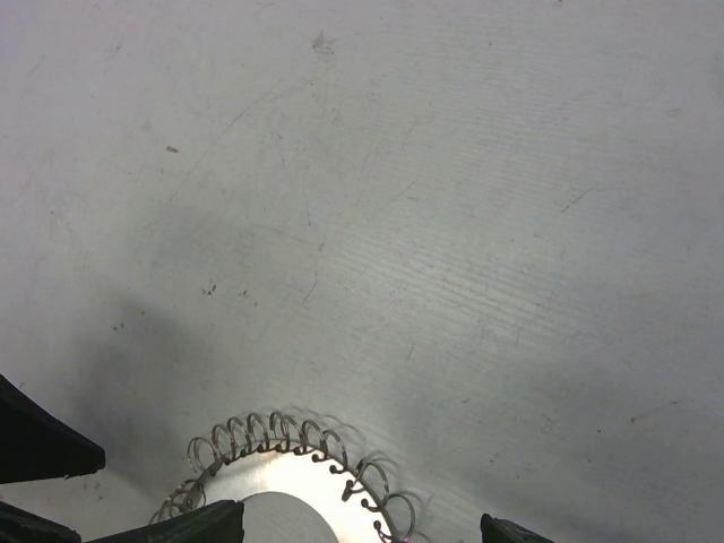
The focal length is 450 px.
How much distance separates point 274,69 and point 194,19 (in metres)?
0.08

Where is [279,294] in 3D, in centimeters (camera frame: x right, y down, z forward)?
(-4.6, 1.4, 25.4)

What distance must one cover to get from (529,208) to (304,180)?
121mm

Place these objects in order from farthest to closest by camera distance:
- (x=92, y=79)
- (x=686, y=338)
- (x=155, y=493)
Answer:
(x=92, y=79), (x=155, y=493), (x=686, y=338)

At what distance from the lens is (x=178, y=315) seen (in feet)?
0.93

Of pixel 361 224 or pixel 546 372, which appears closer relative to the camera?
pixel 546 372

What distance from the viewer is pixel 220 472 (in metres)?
0.27

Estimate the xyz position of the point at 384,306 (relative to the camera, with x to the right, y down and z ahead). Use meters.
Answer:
(0.012, 0.019, 0.229)

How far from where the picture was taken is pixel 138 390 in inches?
11.66

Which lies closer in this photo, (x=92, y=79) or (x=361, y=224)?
(x=361, y=224)

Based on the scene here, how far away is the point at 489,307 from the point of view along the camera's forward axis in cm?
20.8

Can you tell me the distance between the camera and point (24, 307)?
0.35m

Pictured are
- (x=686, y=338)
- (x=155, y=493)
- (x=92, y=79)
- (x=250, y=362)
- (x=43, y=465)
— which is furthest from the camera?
(x=92, y=79)

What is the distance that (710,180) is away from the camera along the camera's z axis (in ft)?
0.58

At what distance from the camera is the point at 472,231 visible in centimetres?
21.3

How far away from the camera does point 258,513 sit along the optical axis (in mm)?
253

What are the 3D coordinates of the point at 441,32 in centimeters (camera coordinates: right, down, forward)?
(4.1, -12.0, 22.3)

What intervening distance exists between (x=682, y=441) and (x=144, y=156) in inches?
13.35

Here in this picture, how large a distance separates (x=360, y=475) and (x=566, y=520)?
3.82 inches

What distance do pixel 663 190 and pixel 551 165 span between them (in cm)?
4.5

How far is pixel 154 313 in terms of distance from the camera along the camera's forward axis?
0.963ft

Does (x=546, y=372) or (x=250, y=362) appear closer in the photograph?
(x=546, y=372)

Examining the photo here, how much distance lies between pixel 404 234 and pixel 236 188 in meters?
0.11
